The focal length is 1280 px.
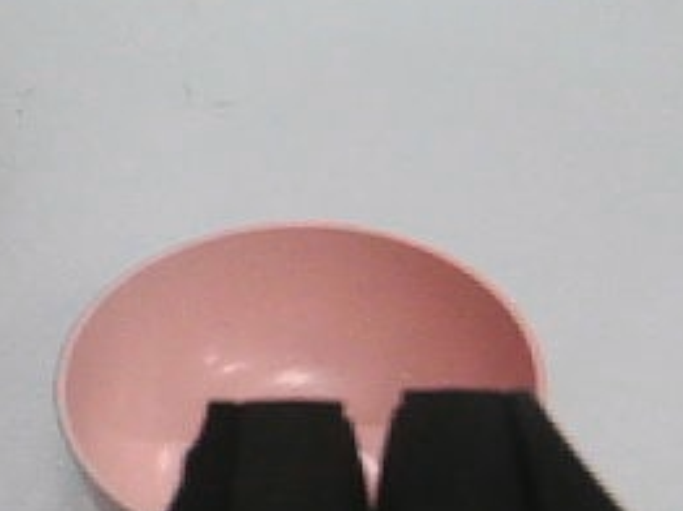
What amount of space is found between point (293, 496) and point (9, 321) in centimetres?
37.8

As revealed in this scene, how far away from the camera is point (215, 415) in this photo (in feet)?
0.38

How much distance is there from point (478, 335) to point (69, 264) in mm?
172

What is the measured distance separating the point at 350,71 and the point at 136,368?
0.27 meters

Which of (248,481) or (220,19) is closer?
(248,481)

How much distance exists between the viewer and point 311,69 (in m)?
0.62

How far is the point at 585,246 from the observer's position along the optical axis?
20.12 inches

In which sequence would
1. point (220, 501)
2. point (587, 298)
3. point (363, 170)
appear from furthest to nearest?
1. point (363, 170)
2. point (587, 298)
3. point (220, 501)

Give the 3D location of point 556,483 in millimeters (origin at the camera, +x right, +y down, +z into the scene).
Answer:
(17, 18, 102)

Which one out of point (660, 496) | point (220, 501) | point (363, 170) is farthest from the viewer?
point (363, 170)

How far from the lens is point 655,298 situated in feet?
1.59

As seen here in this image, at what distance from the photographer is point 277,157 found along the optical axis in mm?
555

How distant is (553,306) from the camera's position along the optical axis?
0.48 meters

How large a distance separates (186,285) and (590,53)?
0.32m

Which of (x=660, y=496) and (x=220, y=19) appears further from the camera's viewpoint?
(x=220, y=19)

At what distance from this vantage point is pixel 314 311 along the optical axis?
1.375 feet

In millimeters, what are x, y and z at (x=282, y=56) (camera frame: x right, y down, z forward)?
(-29, -99, 630)

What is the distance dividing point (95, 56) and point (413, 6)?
0.17 meters

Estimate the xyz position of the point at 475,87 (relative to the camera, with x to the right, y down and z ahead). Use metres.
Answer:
(0.065, -0.081, 0.612)

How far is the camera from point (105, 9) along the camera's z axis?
667 mm

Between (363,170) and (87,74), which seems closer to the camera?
(363,170)

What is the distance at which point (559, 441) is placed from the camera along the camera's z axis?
110 millimetres

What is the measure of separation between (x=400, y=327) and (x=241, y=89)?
22.2cm
